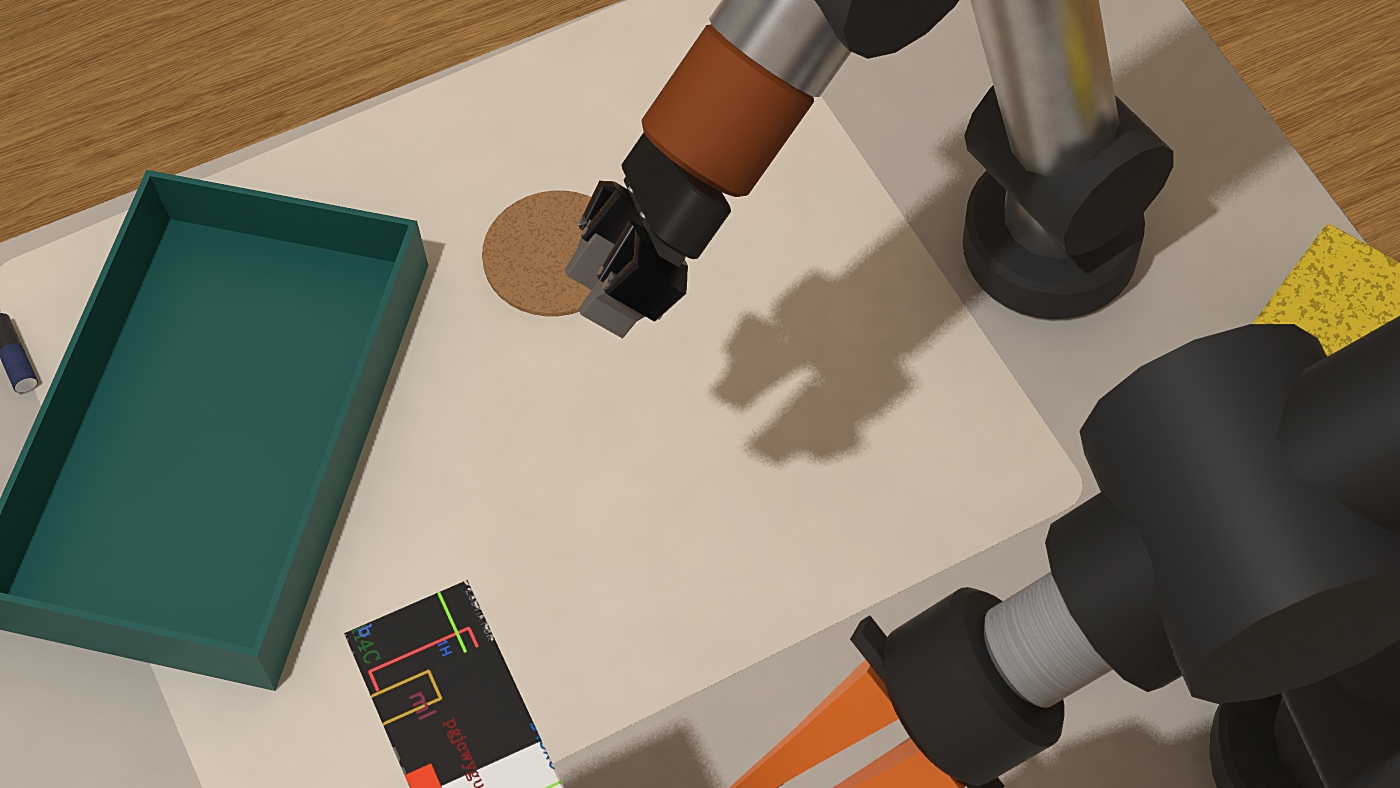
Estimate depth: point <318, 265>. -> ~4.3 ft
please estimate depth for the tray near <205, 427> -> ~4.1 ft
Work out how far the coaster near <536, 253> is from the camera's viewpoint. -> ~4.3 ft
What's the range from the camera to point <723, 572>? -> ~4.0 ft
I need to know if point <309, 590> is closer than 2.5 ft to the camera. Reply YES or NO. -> NO
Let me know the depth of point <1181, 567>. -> ~2.6 ft
